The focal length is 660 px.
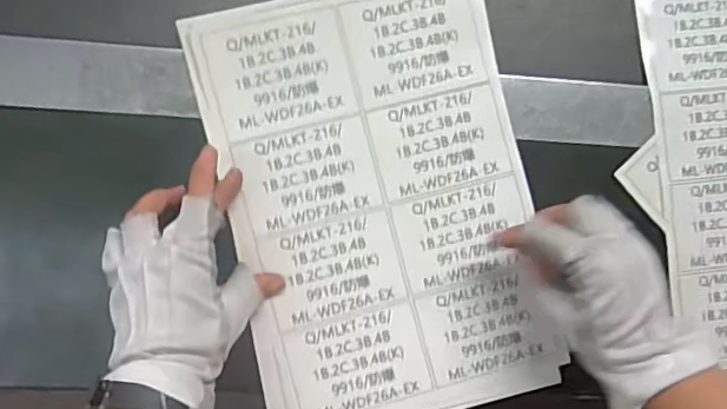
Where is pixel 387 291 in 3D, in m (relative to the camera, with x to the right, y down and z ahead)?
(0.017, 0.064, 0.473)

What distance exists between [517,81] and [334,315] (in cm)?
22.1

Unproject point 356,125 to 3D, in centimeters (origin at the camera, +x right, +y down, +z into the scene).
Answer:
(-0.5, -5.6, 47.8)

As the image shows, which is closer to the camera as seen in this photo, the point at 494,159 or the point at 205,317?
the point at 205,317

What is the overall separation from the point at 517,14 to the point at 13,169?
37.9cm

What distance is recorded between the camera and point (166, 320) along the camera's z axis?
14.96 inches

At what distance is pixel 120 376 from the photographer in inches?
14.43

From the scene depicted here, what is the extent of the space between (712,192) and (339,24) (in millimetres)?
311

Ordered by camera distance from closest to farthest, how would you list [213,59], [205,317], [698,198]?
[205,317] < [213,59] < [698,198]

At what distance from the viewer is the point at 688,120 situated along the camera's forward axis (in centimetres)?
51.8

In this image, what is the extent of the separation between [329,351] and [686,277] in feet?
0.921

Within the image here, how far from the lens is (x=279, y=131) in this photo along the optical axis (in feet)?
1.540

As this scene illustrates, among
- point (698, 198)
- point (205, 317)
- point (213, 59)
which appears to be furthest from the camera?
point (698, 198)

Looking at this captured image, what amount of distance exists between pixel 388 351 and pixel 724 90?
33.0 centimetres

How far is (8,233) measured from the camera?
1.471ft

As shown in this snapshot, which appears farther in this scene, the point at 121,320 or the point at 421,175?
the point at 421,175

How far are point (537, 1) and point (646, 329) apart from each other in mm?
259

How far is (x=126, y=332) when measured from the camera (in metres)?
0.394

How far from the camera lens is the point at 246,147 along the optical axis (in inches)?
18.28

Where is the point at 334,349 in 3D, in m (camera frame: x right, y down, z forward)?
(-0.021, 0.105, 0.465)

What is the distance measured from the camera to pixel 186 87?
1.528 ft

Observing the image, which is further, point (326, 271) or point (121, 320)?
point (326, 271)

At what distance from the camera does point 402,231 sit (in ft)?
1.568
